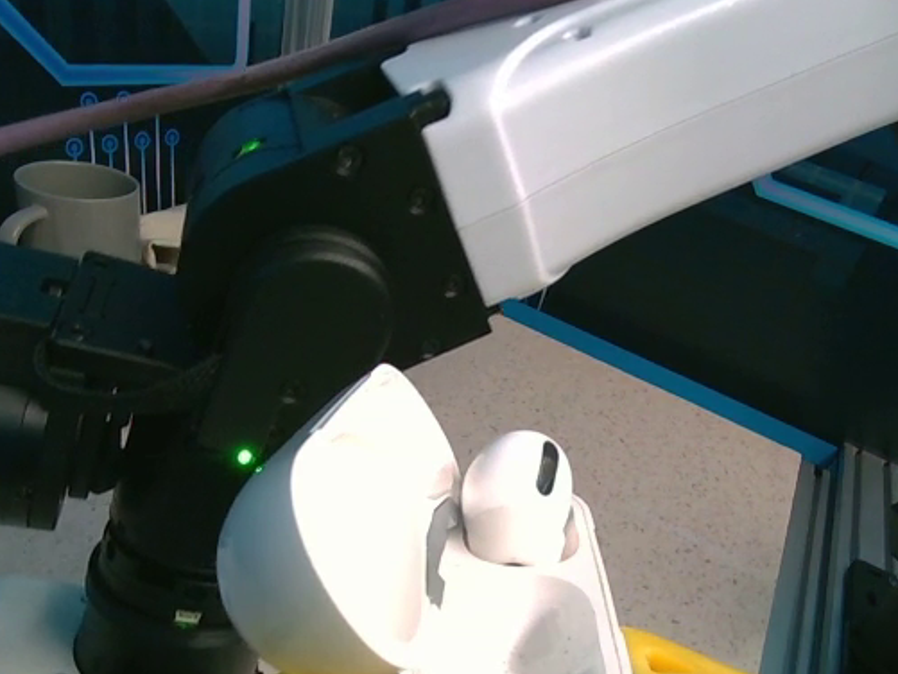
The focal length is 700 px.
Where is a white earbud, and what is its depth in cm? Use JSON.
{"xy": [517, 484], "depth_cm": 8.0}
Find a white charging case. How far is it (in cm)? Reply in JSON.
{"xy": [354, 583], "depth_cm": 6.6}
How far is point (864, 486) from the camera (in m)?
0.67
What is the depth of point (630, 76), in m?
0.16
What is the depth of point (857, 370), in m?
0.70
